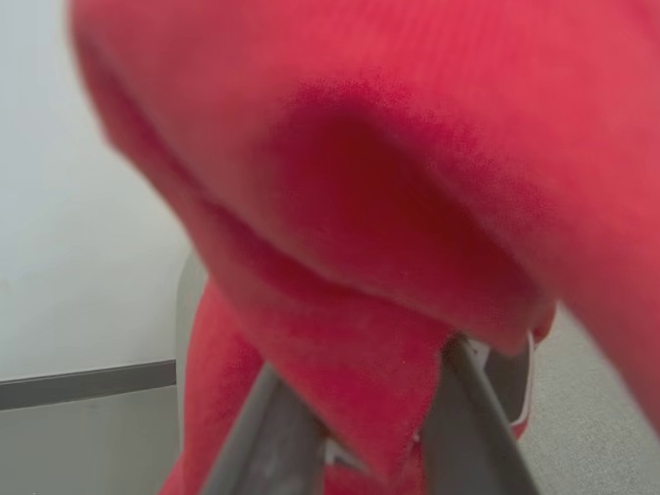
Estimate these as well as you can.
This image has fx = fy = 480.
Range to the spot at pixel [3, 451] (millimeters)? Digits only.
652
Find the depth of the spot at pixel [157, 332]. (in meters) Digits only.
0.757
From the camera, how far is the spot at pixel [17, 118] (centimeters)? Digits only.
58.3
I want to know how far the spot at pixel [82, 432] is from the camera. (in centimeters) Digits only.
69.3
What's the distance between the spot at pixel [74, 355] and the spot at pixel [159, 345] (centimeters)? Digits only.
11.5
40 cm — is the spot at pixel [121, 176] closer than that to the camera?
no
